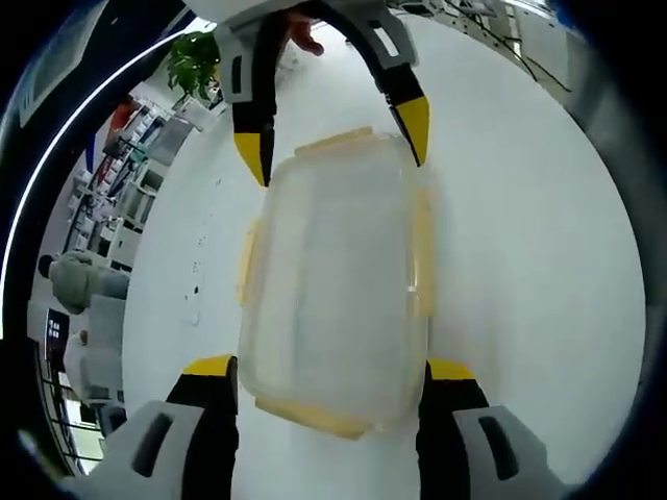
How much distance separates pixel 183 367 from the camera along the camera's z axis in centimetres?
25.7

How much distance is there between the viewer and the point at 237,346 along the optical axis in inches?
8.63

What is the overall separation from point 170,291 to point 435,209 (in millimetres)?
446

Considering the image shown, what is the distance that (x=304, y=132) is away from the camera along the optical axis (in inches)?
11.65

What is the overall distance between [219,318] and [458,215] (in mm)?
286

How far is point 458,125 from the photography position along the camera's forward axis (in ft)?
0.605

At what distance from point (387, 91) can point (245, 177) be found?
29.1 cm

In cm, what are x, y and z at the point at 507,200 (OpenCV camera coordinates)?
(15.4, -5.0, 14.1)

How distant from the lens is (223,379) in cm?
7.7

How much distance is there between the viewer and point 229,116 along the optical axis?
21.41 inches

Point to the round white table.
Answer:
(521, 260)

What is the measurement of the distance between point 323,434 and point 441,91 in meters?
0.423

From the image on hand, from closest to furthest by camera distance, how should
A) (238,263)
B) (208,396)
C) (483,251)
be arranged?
(208,396)
(483,251)
(238,263)

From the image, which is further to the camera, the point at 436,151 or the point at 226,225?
the point at 226,225

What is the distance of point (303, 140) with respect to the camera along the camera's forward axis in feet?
0.949

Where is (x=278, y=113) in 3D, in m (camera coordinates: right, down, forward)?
(-0.106, -0.295, 0.371)

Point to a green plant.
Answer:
(193,63)

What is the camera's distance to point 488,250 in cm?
14.0

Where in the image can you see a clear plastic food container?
[334,281]

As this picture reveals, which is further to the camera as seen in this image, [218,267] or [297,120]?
[297,120]
